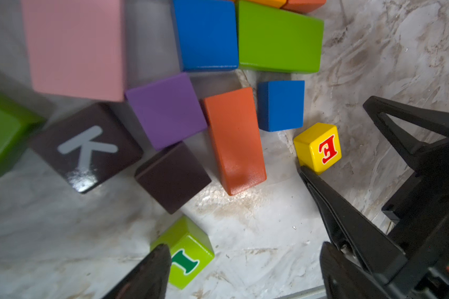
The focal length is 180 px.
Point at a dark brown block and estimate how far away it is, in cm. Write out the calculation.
Position in the image: (173, 176)
Edge pixels: (155, 155), (190, 199)
Size in pixels = √((190 - 155)² + (199 - 155)²) = 56 px
Actual size ≈ 3.0 cm
Distance = focal length · actual size / size in pixels = 180 · 3.0 / 56 = 9.6 cm
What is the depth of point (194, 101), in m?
0.091
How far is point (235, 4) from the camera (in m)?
0.092
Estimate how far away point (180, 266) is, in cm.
10.7
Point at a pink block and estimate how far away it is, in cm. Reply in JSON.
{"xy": [73, 18], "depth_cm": 6.7}
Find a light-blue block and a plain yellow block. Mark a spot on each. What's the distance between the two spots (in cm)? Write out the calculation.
Light-blue block: pixel (205, 17), depth ≈ 8.4 cm
Plain yellow block: pixel (317, 143), depth ≈ 13.0 cm
Difference in the image plane ≈ 9.0 cm
Depth difference = 13.0 - 8.4 = 4.6 cm
Distance = √(difference in the image plane² + depth difference²) = √(9.0² + 4.6²) = 10.1 cm
